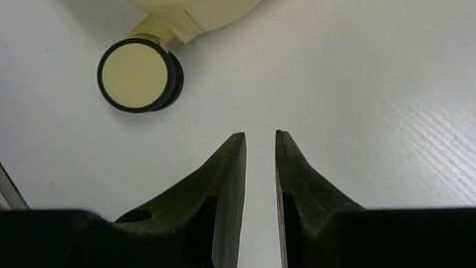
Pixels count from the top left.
Tapping the cream-and-black caster wheel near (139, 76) on its right edge sends it which way, toward the centre or away from the centre of the image?

Away from the centre

Would the cream-and-black caster wheel be cut away before the middle if you cropped the photo bit by bit from its right side?

No

